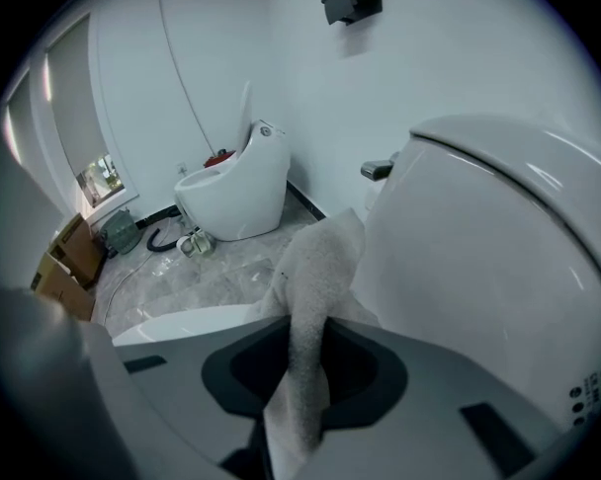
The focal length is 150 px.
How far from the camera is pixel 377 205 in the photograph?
0.144m

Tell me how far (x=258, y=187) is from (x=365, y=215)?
1.671 ft

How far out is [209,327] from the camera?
5.66 inches

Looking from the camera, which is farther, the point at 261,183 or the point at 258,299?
the point at 261,183

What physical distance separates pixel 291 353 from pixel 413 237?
13.0 cm

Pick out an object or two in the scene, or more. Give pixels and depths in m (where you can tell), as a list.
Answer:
- pale grey cloth (313, 287): 0.093 m
- tank (501, 248)

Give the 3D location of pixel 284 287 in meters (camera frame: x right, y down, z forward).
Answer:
(-0.012, 0.034, 0.101)

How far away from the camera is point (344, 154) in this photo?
0.567 metres

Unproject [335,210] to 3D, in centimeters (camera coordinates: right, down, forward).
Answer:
(18.9, -15.9, 78.8)

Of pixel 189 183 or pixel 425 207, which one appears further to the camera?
pixel 189 183

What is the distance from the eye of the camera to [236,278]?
27.98 inches

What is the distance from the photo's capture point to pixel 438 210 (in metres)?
0.085

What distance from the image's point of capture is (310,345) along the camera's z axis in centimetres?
8.2

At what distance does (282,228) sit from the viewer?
0.973 metres

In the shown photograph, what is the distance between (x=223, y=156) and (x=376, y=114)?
3.390ft

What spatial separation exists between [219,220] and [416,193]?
0.844 m

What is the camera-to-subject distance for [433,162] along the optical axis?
8.1cm

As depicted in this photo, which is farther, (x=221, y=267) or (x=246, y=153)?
(x=221, y=267)
